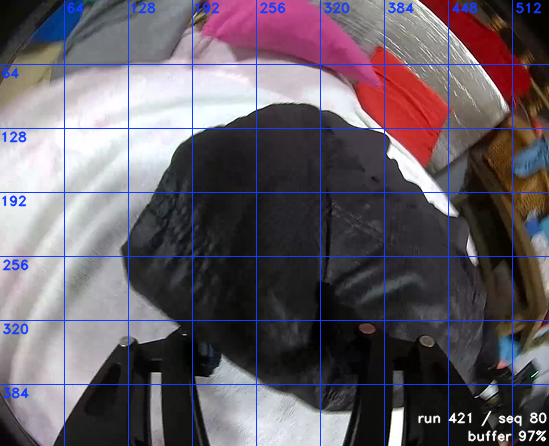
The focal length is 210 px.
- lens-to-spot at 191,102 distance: 20.6 centimeters
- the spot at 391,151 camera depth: 43.9 centimeters
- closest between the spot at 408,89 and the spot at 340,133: the spot at 340,133
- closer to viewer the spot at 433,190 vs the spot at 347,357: the spot at 347,357
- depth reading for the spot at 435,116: 53.7 centimeters
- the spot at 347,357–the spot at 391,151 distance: 52.1 centimeters
